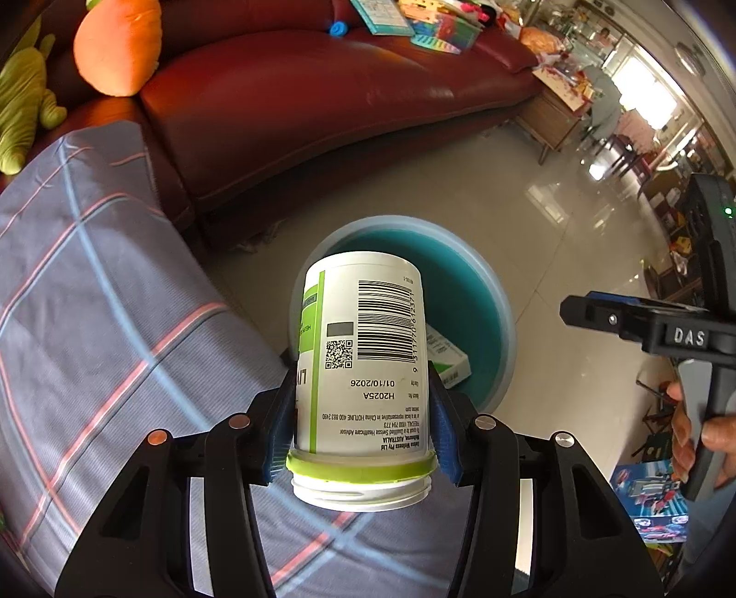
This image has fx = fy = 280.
1. Tell me how far it is between the blue trash bin at (502, 322) and the white supplement bottle at (364, 364). In cm, please.
25.2 centimeters
2. For the blue trash bin at (502, 322) and the white supplement bottle at (364, 364), how much farther from the camera is the first in cm?
19.8 centimeters
3. Give me the depth of the wooden side table at (552, 120). In cm, please.
108.3 centimeters
